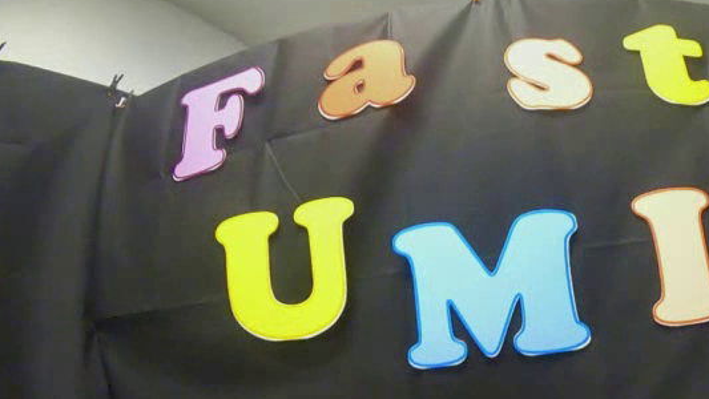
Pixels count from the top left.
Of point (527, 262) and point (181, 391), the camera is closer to point (527, 262).
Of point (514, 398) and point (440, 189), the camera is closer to point (514, 398).
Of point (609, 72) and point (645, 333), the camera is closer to point (645, 333).
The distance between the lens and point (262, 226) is 0.947 metres.
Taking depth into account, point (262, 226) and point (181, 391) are 0.475 metres apart.
